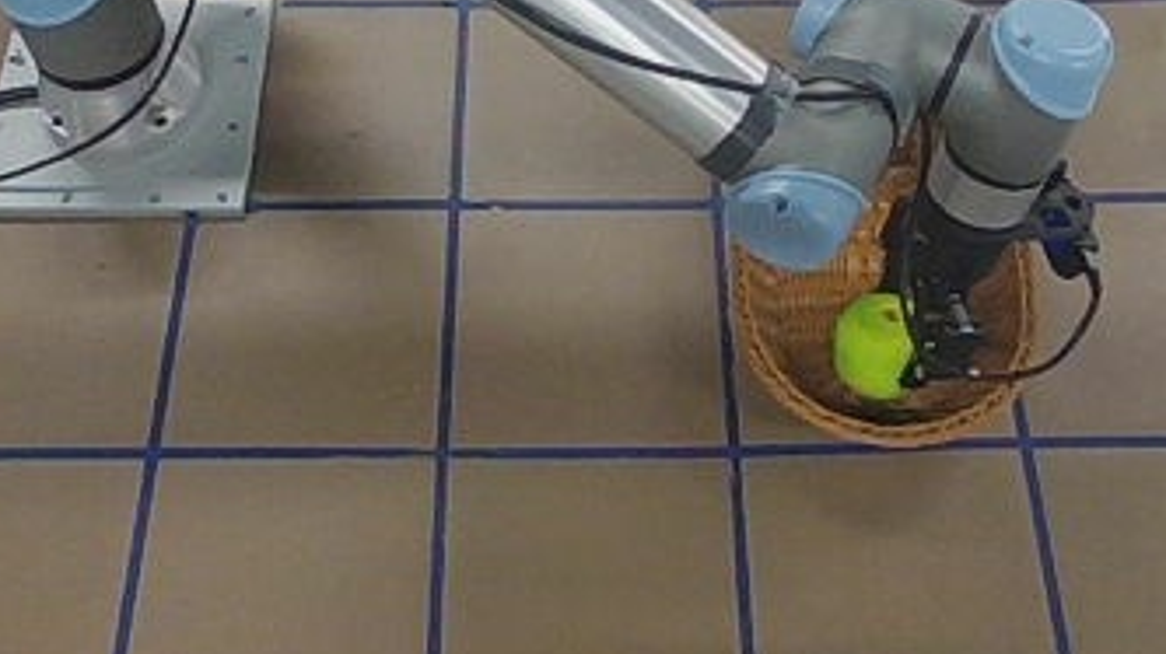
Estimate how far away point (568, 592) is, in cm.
100.7
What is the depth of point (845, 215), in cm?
77.0
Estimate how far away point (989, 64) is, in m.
0.81
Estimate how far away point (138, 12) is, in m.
1.09
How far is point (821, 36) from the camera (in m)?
0.84
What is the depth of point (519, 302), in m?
1.13
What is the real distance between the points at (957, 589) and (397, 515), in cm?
44.5
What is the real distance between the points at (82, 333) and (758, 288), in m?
0.58
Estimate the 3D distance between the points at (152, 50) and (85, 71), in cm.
5.9
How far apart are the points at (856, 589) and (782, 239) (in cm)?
36.1
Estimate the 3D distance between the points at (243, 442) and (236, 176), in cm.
25.9
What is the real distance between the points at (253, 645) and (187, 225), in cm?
39.3
